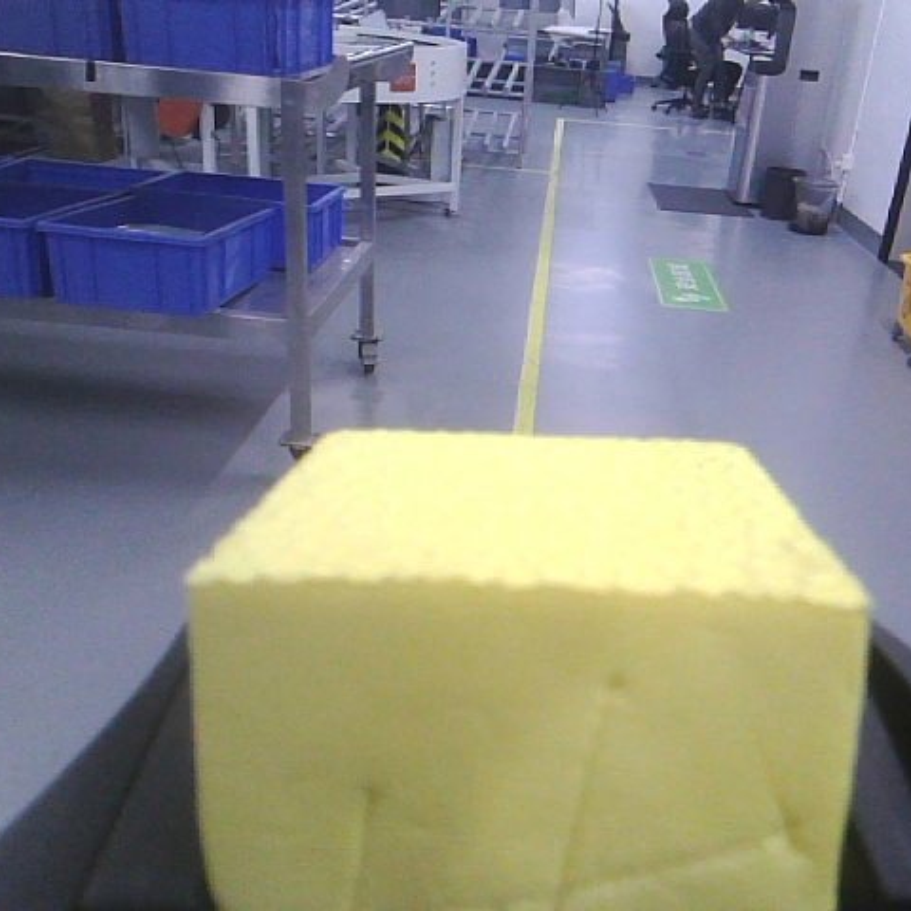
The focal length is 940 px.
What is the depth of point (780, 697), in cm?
7.4
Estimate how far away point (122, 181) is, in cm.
242.3
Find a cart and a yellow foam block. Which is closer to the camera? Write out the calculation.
Cart: pixel (298, 228), depth ~ 194.5 cm
Yellow foam block: pixel (530, 665), depth ~ 7.2 cm
Comparison: 7.2 < 194.5
Answer: yellow foam block
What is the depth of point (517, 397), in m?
2.705
